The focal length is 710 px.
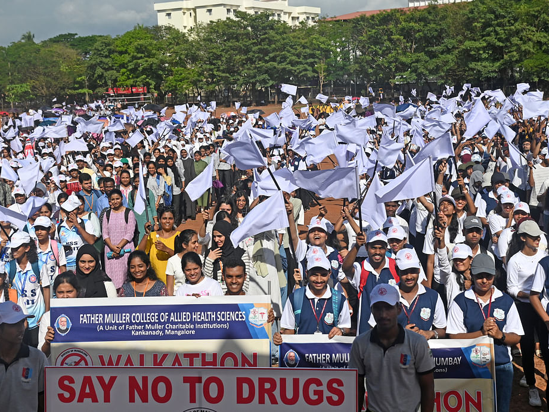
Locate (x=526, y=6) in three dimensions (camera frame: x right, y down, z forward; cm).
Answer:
(1823, -1447, 5096)

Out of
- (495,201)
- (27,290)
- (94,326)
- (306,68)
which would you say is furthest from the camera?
(306,68)

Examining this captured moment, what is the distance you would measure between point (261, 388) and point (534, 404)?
331 centimetres

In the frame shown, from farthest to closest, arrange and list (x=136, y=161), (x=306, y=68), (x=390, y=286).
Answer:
(x=306, y=68)
(x=136, y=161)
(x=390, y=286)

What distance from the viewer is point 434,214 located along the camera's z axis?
296 inches

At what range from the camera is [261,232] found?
21.6 ft

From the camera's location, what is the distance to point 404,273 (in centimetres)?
514

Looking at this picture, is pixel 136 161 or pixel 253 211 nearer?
pixel 253 211

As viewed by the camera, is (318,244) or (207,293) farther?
(318,244)

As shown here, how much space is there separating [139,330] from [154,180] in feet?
23.0

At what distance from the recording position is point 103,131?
20.9 meters

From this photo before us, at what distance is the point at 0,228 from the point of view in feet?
26.9

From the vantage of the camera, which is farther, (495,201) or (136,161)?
(136,161)

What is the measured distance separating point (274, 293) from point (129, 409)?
277cm

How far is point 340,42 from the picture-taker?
66452 mm

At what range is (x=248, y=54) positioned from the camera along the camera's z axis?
2506 inches

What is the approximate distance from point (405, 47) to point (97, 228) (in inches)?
2105

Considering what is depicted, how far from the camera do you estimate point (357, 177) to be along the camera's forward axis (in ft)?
22.8

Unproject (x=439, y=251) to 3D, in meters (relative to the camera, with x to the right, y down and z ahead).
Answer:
(1.56, 0.43, 6.66)

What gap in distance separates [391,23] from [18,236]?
55864 mm

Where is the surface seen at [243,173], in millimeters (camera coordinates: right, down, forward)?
(-617, -642, 14140)

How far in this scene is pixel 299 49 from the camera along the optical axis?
62437 millimetres

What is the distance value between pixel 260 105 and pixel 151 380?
2496 inches
